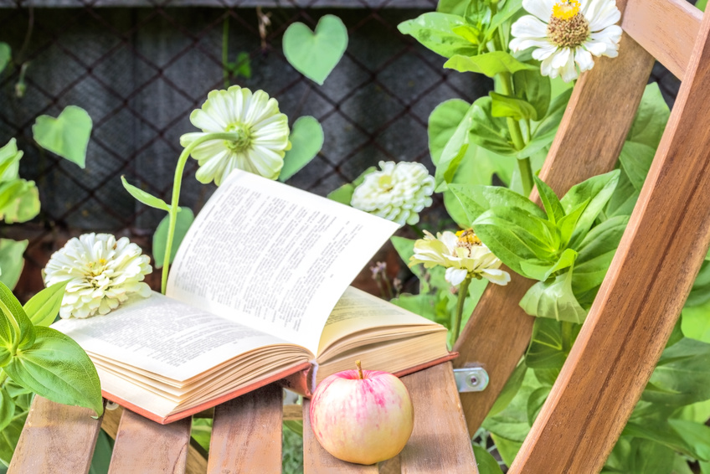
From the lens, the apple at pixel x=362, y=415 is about 0.624 m away.
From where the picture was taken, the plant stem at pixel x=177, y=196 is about 0.804 m away.
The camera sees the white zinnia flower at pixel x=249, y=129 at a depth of 0.820 m.
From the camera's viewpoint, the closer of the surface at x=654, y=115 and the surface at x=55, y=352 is the surface at x=55, y=352.
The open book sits 0.748 m from the camera.
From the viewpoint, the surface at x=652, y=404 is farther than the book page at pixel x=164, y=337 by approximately 0.138 m.
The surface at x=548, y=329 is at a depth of 0.782 m.
